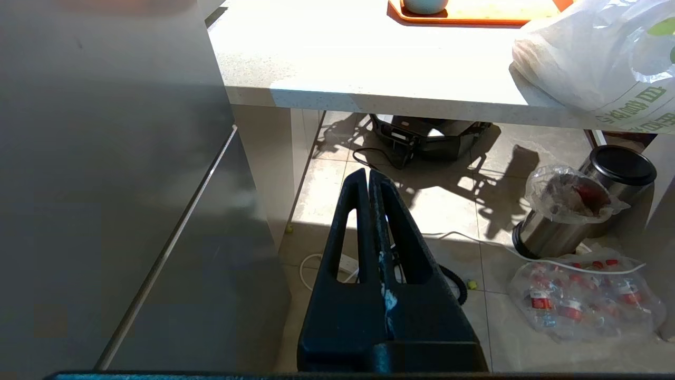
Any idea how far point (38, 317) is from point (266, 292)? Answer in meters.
~0.64 m
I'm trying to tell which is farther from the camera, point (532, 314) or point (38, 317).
point (532, 314)
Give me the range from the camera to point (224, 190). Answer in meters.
~0.58 m
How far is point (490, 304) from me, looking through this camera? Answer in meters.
~1.14 m
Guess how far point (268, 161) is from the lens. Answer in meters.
~1.02 m
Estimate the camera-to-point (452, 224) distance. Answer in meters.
~1.37 m
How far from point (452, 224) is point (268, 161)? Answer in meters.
~0.78 m
